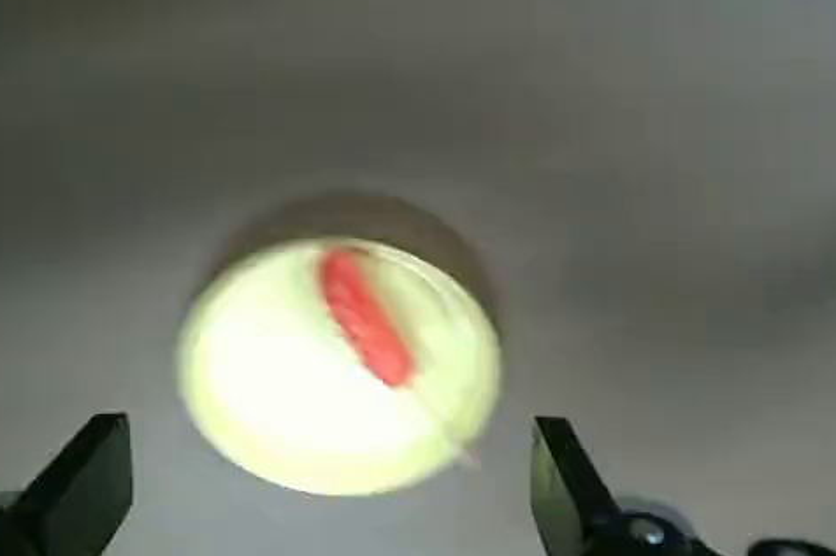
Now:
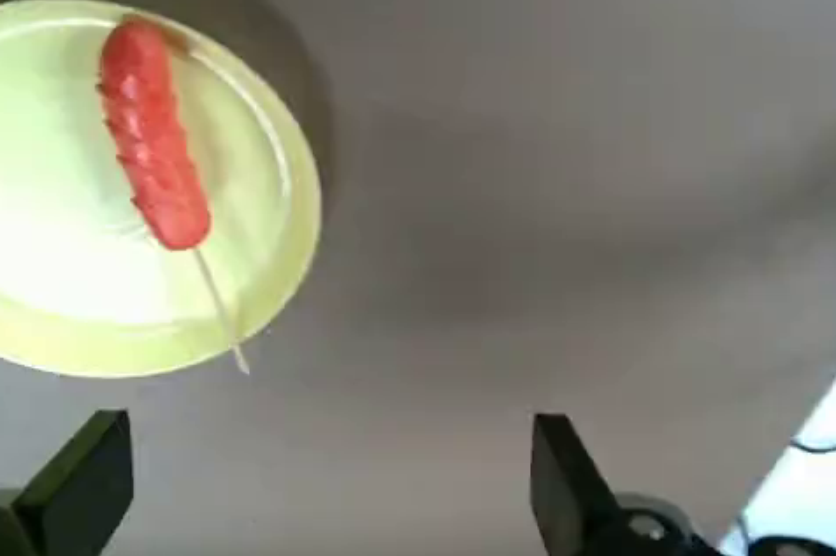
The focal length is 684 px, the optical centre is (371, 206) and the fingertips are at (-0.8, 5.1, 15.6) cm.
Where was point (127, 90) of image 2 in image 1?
[341, 294]
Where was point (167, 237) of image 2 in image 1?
[390, 381]
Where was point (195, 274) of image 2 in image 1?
[415, 402]
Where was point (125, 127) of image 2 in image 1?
[345, 316]
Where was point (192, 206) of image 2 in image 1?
[401, 356]
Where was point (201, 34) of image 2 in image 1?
[374, 242]
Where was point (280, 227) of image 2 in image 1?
[468, 353]
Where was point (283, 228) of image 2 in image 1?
[471, 353]
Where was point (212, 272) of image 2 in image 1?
[427, 398]
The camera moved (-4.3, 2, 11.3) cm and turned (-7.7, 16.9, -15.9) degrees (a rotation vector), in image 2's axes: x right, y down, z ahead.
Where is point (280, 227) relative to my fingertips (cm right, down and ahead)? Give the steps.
Same point in image 1: (468, 353)
Lens distortion: small
Without the rotation = (468, 353) rotated by (7.7, -16.9, 15.9) degrees = (236, 253)
Parallax in x = 236 − 280 = -44 px
Pixels from centre = 236 − 371 = -135 px
Depth = (focal length × move right − pixels from centre × move ahead) ÷ parallax = (684 × (-4.3) − (-135) × 11.3) ÷ (-44) = (-2941.2 − (-1525.5)) ÷ (-44) = -1415.7 ÷ (-44) = 32.2 cm
Right of the camera = (x − centre x) × depth ÷ focal length = (280 − 371) × 32.2 ÷ 684 = -4.3 cm
Down from the camera = (y − centre y) × depth ÷ focal length = (227 − 206) × 32.2 ÷ 684 = 1.0 cm
Offset = (right, down, depth) − fingertips = (-4.3, 1.0, 32.2) − (-0.8, 5.1, 15.6) = (-3.5, -4.1, 16.6) cm
Would the fingertips close on that exact spot? no
